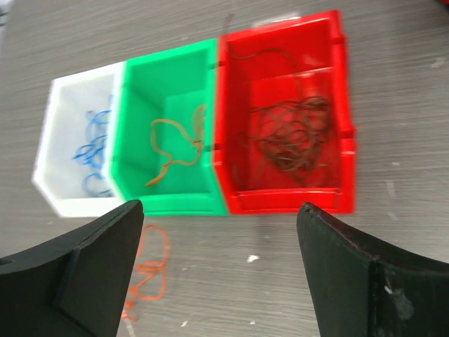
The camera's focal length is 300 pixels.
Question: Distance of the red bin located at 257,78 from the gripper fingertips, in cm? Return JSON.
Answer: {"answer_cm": 25.5}

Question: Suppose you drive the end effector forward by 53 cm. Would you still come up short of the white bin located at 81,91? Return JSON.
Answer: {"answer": false}

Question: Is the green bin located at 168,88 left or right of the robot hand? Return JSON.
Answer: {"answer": "left"}

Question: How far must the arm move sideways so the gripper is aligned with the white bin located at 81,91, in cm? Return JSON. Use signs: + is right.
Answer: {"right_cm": -19.1}

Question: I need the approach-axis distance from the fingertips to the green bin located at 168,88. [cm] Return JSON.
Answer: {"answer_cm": 25.7}

